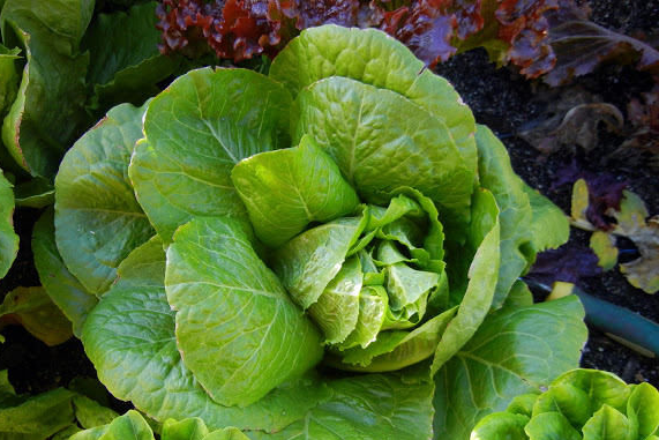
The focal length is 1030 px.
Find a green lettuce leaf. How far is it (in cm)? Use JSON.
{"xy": [158, 359], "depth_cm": 55.9}
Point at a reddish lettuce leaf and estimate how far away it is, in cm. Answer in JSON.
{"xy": [564, 265], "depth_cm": 74.0}
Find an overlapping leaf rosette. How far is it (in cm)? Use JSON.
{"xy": [311, 262], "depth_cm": 55.2}
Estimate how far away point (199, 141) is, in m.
0.574
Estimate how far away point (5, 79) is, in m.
0.591
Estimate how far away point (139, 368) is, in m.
0.551
